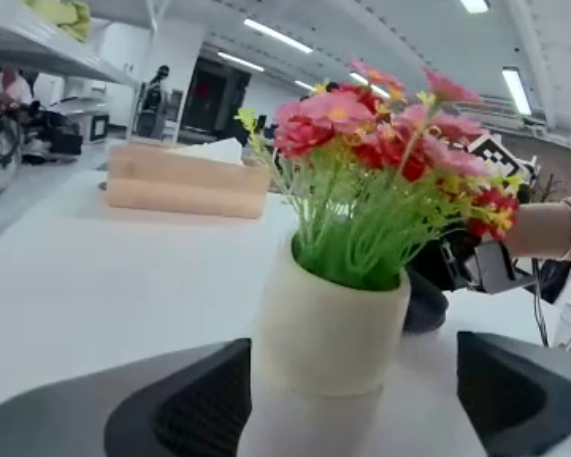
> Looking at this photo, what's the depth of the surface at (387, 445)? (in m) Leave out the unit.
0.10
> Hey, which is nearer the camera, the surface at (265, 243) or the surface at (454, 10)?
surface at (265, 243)
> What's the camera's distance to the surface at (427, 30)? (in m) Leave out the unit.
2.21
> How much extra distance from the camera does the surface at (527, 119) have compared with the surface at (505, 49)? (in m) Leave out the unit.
0.84
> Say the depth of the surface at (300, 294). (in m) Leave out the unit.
0.10
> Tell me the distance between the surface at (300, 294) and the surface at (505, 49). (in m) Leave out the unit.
3.69
